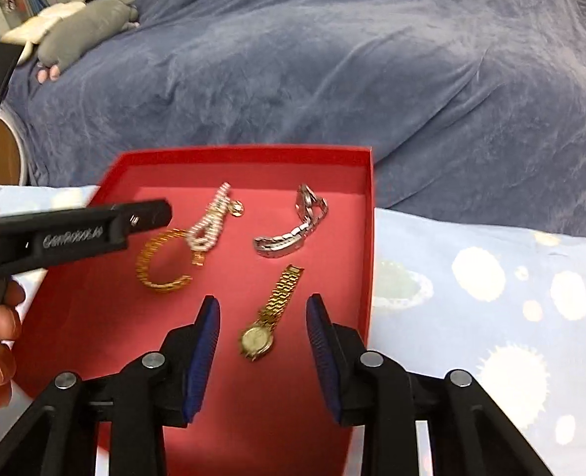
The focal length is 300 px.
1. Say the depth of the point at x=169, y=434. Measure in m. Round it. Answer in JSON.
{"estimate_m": 0.16}
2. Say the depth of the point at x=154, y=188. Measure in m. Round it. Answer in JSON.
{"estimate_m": 0.29}
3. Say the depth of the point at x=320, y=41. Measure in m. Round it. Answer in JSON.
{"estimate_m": 0.52}
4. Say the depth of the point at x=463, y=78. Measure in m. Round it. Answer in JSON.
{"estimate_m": 0.48}
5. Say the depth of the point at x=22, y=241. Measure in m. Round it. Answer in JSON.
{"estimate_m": 0.07}
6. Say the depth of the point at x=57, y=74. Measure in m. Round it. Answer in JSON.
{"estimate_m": 0.68}
